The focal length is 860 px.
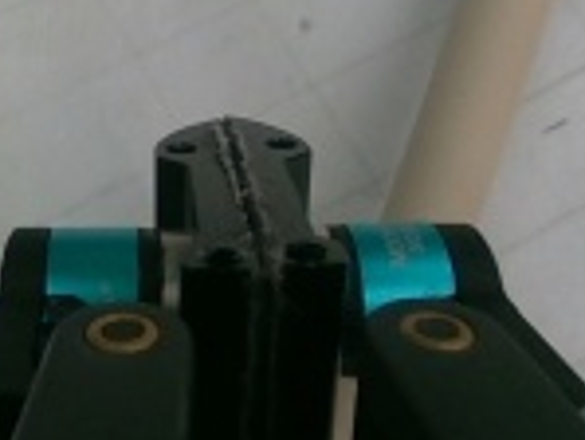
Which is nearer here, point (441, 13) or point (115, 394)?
point (115, 394)

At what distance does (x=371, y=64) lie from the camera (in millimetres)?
149

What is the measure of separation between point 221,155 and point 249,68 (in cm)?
6.1

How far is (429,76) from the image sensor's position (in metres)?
0.150

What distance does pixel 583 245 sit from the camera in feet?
0.471

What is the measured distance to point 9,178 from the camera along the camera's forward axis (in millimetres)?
135

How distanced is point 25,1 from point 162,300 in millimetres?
92

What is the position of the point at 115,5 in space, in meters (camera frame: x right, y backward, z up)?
(-0.031, -0.147, 0.038)

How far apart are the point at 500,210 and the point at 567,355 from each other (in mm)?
24

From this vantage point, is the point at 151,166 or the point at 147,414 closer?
the point at 147,414

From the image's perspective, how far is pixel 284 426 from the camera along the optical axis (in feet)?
0.252

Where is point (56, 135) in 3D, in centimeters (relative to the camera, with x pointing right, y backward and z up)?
(-3.9, -13.8, 1.4)

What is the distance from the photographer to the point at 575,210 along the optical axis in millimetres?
145

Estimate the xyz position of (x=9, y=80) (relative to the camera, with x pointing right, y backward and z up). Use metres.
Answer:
(-0.049, -0.140, 0.024)

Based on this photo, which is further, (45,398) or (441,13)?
(441,13)

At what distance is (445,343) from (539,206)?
8.2 centimetres

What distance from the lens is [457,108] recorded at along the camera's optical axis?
0.470ft

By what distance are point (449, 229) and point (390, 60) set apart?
0.075m

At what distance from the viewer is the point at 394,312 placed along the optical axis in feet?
0.232

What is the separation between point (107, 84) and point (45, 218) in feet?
0.085

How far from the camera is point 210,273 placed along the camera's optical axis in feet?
0.235
